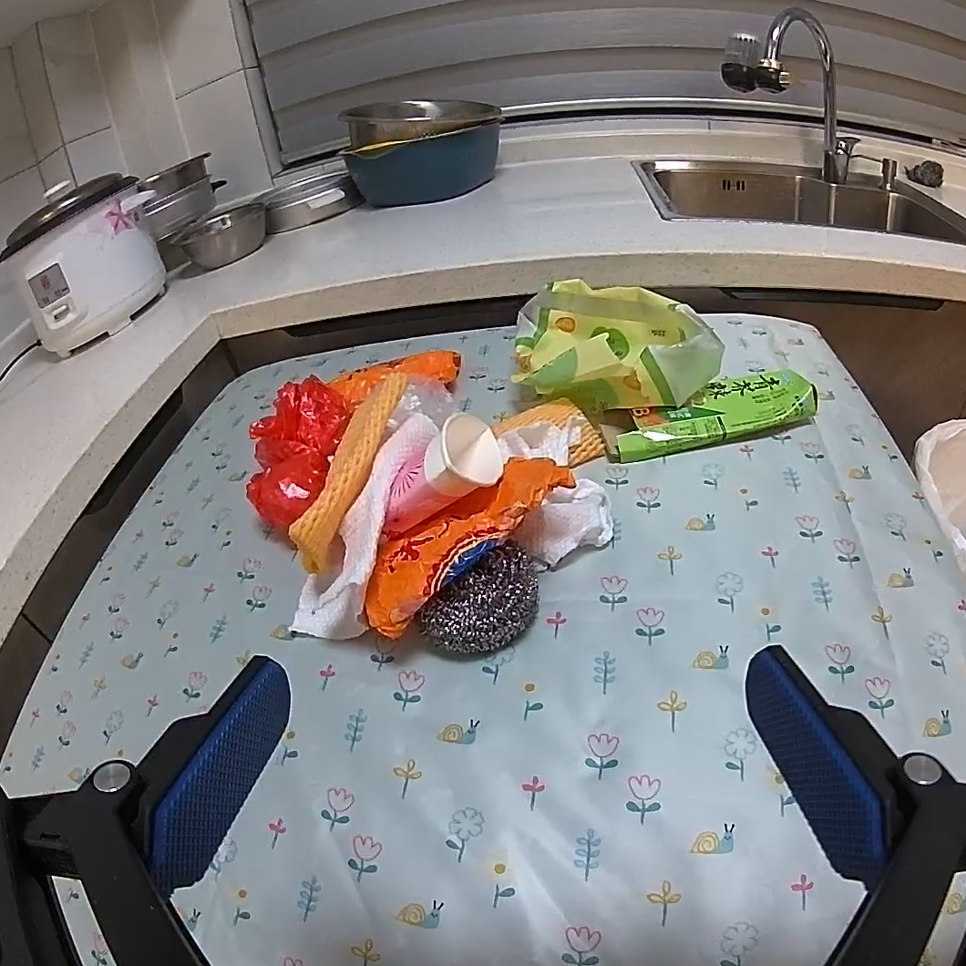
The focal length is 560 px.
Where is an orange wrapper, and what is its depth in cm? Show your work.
Pixel: (417, 562)
Opposite edges: (365, 610), (541, 458)
Apparent size = √((541 - 365)² + (610 - 458)²) = 233 px
Actual size ≈ 12.9 cm
Distance = focal length · actual size / apparent size = 560 · 12.9 / 233 = 31.0 cm
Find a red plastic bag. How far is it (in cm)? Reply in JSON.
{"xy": [281, 493], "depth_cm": 36.6}
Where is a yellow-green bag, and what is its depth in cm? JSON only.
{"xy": [660, 361], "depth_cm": 37.0}
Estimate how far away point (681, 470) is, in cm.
38.4
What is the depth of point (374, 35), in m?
0.826
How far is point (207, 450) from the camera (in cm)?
51.6
